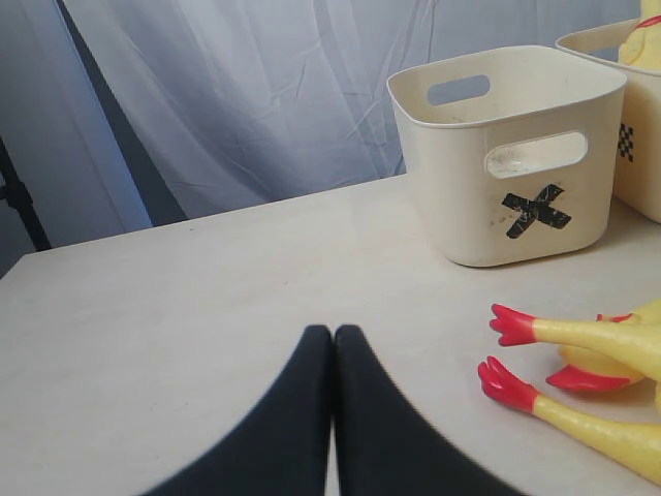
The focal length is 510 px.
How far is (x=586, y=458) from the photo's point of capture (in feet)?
0.969

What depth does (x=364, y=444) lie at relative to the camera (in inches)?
2.77

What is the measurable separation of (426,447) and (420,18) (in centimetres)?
74.6

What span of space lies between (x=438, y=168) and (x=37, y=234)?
664 mm

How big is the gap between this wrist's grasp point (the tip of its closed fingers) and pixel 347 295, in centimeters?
36.2

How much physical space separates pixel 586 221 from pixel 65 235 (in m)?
1.026

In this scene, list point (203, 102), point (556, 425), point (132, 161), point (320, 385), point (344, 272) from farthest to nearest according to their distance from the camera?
point (132, 161) → point (203, 102) → point (344, 272) → point (556, 425) → point (320, 385)

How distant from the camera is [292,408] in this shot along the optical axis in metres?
0.080

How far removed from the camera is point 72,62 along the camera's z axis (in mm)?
896

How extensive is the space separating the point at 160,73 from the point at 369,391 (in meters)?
0.842

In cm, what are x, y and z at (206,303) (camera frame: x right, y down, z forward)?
(-12.5, 7.9, 51.5)

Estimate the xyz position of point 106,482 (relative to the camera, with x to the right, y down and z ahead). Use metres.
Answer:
(-0.151, 0.174, 0.348)

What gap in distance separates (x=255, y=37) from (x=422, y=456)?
30.28 inches

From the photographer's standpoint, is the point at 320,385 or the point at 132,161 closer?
the point at 320,385

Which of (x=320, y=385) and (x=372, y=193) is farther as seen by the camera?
(x=372, y=193)

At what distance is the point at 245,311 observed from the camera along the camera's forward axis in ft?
1.605

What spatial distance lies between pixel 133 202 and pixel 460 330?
81.2 centimetres

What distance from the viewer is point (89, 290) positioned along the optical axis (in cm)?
58.7

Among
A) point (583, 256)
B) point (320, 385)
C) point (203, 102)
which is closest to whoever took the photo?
point (320, 385)

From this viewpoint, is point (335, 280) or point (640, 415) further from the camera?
point (335, 280)

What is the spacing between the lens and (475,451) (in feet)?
1.027

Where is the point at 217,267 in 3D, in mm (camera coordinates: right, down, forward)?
(-126, 48, 574)

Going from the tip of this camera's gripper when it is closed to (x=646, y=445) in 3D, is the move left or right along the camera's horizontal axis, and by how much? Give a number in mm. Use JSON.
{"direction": "right", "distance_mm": 164}

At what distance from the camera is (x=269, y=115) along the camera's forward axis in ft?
2.717

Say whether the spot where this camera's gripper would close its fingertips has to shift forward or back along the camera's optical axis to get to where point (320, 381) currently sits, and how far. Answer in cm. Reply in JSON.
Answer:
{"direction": "back", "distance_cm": 3.0}

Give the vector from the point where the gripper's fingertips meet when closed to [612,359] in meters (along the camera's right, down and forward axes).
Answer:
(0.165, 0.047, 0.183)

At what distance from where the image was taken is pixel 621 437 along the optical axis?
0.913 ft
